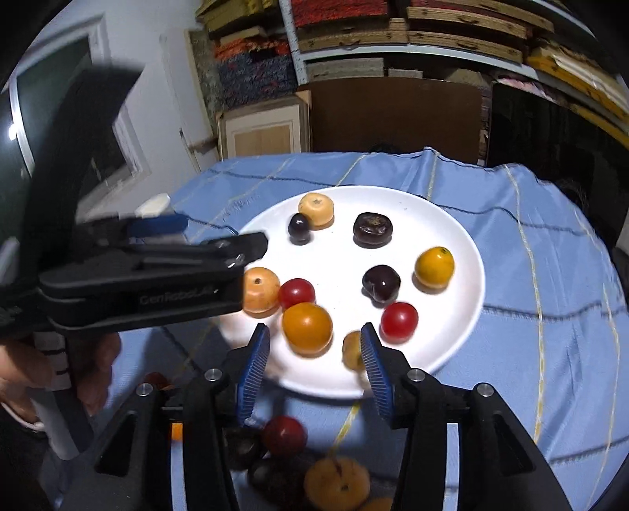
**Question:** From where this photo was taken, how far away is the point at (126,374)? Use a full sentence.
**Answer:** From the lens, the point at (126,374) is about 19.3 cm away.

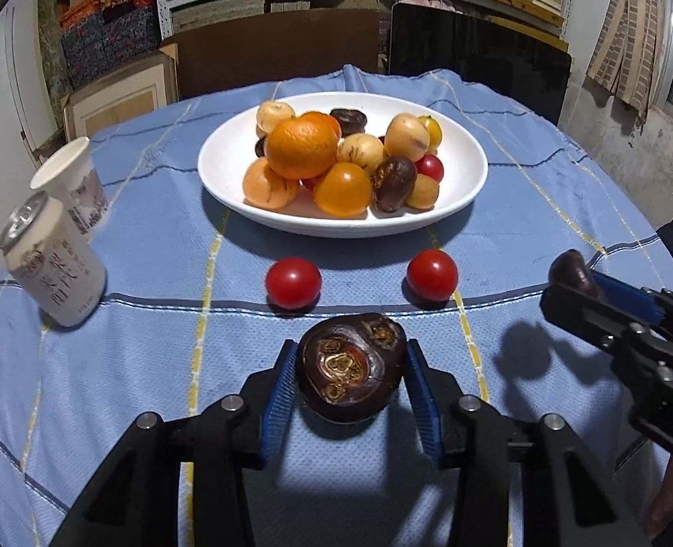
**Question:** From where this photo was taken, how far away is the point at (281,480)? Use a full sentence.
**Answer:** From the lens, the point at (281,480) is about 11.0 cm away.

